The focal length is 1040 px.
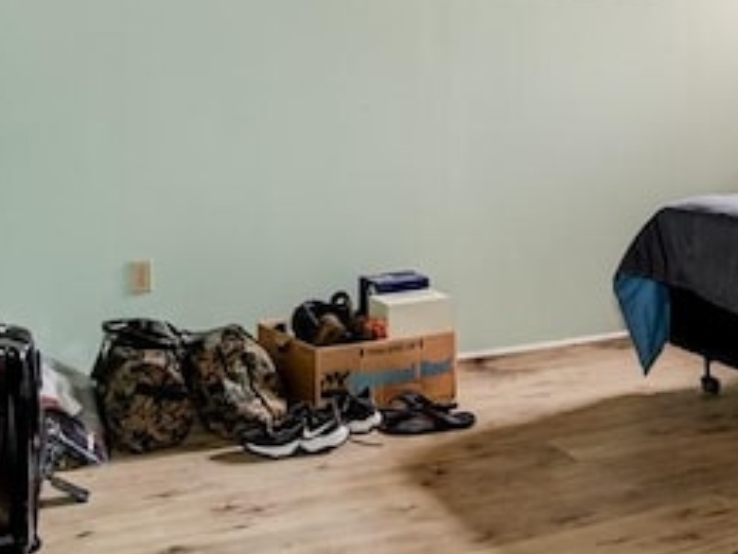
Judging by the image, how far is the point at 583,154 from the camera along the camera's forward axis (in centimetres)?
451

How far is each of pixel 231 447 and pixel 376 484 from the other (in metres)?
0.57

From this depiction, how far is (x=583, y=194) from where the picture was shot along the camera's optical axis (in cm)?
455

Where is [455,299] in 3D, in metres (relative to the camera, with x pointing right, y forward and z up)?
(0.37, 4.39, -0.09)

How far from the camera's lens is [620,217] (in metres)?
4.64

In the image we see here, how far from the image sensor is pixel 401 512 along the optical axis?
2.94 m

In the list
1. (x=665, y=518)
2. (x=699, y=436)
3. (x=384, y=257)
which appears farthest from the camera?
(x=384, y=257)

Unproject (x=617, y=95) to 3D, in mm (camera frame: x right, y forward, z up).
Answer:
(1118, 4528, 813)

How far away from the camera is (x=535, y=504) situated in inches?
117

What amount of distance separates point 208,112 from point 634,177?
1.97 meters

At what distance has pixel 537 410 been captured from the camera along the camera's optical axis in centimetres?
376

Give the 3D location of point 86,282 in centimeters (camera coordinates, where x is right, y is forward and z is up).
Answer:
(-98, 381, 0)

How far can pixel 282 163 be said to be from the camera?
13.1 ft

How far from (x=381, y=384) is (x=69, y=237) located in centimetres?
121

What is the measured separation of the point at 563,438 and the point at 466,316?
1.04 metres

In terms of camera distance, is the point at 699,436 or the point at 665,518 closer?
the point at 665,518

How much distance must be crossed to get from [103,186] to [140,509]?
49.4 inches

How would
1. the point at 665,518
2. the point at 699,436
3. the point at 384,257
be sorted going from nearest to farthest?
the point at 665,518
the point at 699,436
the point at 384,257

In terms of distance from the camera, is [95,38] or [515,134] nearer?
[95,38]

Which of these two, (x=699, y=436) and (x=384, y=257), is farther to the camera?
(x=384, y=257)

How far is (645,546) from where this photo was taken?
8.81ft

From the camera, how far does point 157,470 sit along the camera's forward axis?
130 inches

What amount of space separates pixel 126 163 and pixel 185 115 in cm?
27
